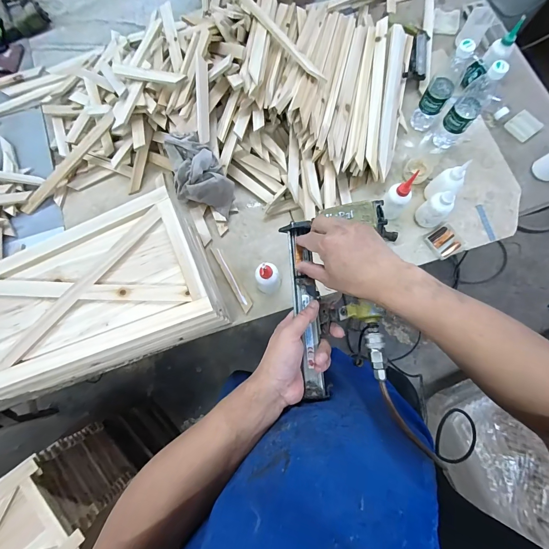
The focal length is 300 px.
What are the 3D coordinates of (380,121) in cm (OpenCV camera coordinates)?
(26.7, -38.6, 74.3)

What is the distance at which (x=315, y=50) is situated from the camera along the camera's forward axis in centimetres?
74.7

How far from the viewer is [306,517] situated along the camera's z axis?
0.245 metres

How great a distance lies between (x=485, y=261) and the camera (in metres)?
1.372

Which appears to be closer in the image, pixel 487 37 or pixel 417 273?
pixel 417 273

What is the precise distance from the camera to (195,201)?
30.65 inches

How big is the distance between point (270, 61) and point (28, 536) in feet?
4.082

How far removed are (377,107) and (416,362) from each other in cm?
106.0

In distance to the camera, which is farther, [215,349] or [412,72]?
[215,349]

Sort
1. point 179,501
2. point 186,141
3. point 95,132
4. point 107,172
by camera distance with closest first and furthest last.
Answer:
point 179,501 → point 186,141 → point 95,132 → point 107,172

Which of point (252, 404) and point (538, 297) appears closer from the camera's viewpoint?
point (252, 404)

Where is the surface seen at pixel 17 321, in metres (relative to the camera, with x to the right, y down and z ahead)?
(-0.458, 0.084, 0.526)

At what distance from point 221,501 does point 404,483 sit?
0.191m

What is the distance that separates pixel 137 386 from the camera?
4.546 ft

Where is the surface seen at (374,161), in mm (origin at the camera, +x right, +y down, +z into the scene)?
(248, -279, 731)

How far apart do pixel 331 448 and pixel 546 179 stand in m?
0.912

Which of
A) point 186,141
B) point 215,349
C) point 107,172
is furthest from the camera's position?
point 215,349

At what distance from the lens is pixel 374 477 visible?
26.1cm

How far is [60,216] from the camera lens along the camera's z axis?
0.812 metres

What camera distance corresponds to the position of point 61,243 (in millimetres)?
561

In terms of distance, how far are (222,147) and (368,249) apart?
557mm

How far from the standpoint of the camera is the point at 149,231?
54.8 centimetres

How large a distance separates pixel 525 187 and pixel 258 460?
3.055 ft
